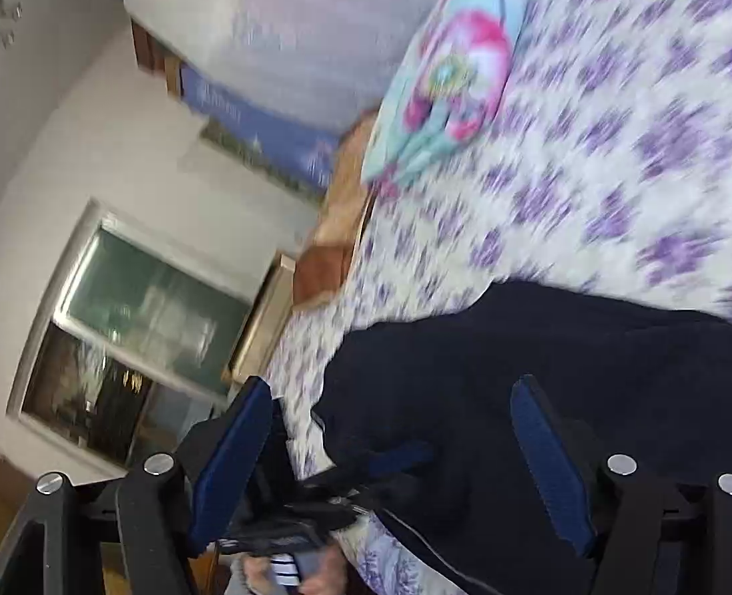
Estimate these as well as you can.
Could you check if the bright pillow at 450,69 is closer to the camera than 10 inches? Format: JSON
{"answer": false}
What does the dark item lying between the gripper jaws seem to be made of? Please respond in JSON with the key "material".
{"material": "fabric"}
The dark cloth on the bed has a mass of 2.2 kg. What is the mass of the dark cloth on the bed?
2.2 kg
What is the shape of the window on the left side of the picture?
The window is rectangular.
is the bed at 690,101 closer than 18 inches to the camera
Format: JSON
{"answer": true}
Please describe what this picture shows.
The picture shows a tilted view of a room in which a dark cloth lies on a surface covered with floral fabric, with gripper jaws in the foreground and a window on the left.
